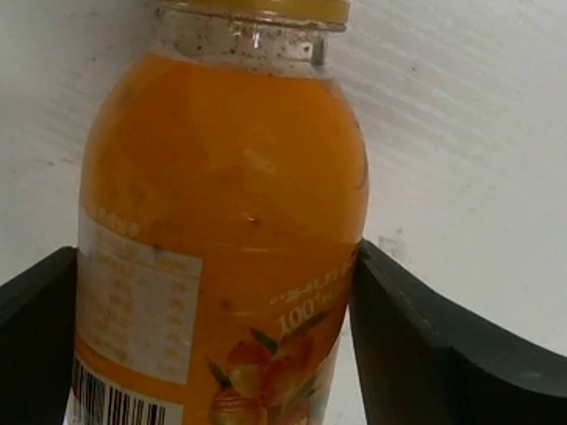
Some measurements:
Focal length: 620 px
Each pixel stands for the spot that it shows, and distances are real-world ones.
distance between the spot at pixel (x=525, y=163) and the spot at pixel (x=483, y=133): 1.7 cm
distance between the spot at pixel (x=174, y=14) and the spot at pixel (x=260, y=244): 4.7 cm
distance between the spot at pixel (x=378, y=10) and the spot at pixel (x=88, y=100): 8.4 cm
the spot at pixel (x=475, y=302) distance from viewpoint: 20.8 cm
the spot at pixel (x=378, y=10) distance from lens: 16.3 cm
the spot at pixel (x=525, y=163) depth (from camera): 18.5 cm
